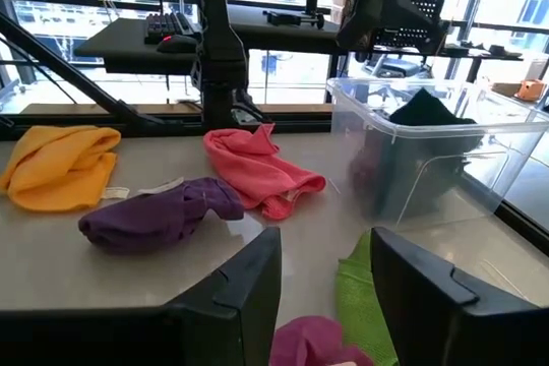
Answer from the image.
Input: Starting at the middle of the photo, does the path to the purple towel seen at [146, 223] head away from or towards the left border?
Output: towards
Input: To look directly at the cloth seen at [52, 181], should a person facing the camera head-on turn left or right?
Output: right
